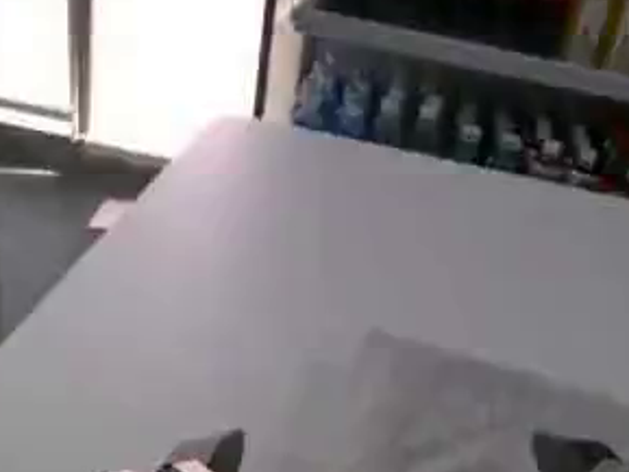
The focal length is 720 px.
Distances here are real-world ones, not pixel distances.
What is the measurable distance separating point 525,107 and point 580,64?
0.812ft

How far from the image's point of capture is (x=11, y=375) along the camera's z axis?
272 millimetres

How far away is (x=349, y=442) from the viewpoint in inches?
10.51

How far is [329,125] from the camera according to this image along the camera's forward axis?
1.34 meters

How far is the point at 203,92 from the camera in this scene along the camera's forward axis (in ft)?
6.68

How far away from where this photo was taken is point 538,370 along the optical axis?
1.059 ft

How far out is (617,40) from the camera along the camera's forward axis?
1179 millimetres

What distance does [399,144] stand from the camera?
1326mm

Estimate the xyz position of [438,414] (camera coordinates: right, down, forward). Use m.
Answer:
(0.051, 0.073, 0.288)

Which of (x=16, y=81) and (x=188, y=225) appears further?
(x=16, y=81)

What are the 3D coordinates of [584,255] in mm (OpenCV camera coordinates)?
(165, 12, 430)

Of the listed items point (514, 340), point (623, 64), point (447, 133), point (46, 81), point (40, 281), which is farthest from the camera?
point (46, 81)

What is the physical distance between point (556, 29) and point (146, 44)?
1186mm

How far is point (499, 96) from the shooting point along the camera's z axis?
1.47m

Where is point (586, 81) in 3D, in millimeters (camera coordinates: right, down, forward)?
(456, -258, 1191)

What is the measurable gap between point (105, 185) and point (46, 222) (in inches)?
10.74

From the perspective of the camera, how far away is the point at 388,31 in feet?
3.95

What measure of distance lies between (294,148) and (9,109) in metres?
1.93

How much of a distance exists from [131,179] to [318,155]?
182.8cm

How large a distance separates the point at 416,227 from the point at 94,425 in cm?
23.6

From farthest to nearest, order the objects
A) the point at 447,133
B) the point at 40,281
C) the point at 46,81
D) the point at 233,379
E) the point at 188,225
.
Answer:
1. the point at 46,81
2. the point at 40,281
3. the point at 447,133
4. the point at 188,225
5. the point at 233,379

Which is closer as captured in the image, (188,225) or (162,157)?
(188,225)

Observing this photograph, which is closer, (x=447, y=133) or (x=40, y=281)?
(x=447, y=133)
